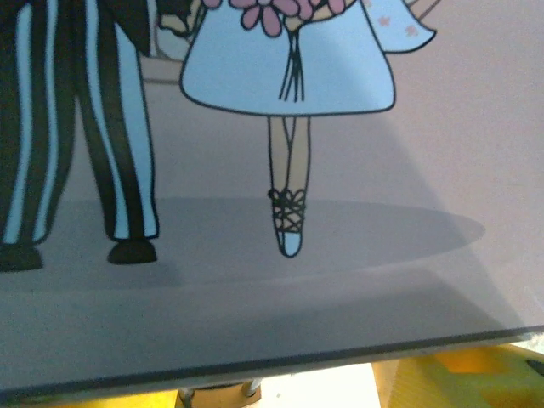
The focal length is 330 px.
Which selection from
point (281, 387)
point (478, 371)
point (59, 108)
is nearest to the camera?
point (59, 108)

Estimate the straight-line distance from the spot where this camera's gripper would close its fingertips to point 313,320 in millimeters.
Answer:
41

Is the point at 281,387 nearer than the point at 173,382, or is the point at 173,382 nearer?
the point at 173,382

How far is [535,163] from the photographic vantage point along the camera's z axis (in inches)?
2.45

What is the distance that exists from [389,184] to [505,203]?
25 millimetres

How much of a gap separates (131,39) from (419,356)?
0.235 ft

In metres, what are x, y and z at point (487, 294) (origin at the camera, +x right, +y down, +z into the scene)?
(0.041, 0.017, 0.062)

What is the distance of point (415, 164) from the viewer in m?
0.06

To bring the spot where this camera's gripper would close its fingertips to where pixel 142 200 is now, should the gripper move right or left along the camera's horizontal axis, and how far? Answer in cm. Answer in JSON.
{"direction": "left", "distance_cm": 2.0}

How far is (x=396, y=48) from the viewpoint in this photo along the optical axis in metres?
0.06

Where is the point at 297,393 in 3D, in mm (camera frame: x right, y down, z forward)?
(11, 81, 141)

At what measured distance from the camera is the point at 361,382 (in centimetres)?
14.7

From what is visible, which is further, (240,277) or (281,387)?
(281,387)

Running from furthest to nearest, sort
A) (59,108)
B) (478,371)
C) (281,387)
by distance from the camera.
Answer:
(281,387)
(478,371)
(59,108)

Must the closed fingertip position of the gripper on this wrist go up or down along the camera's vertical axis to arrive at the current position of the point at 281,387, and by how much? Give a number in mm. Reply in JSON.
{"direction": "down", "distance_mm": 43}

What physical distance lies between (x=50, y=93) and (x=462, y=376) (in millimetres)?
79

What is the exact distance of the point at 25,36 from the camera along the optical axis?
41 millimetres

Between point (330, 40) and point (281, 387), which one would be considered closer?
point (330, 40)

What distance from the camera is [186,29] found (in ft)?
0.15

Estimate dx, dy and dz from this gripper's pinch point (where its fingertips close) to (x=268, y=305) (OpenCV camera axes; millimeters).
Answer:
(-2, -18, -40)

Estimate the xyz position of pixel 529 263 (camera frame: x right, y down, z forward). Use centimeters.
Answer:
(5.0, 1.2, 6.4)

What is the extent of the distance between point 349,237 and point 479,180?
2.7 cm

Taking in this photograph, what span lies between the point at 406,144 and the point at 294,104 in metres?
0.02

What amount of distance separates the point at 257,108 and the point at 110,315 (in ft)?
0.12

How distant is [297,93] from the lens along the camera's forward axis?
51 mm

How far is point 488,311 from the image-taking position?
63 millimetres

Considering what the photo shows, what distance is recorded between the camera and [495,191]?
0.06 metres
